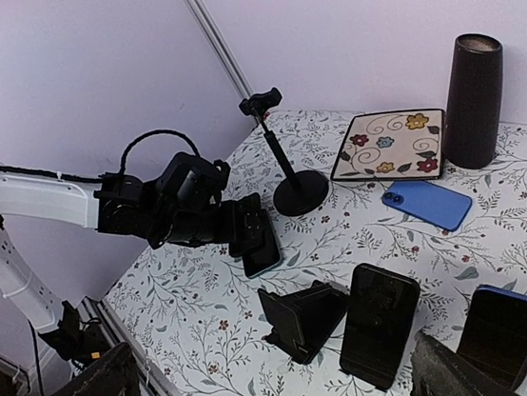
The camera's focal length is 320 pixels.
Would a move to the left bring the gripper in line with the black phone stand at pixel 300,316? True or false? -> False
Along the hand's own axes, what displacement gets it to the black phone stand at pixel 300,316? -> 33 mm right, 179 mm down, 191 mm forward
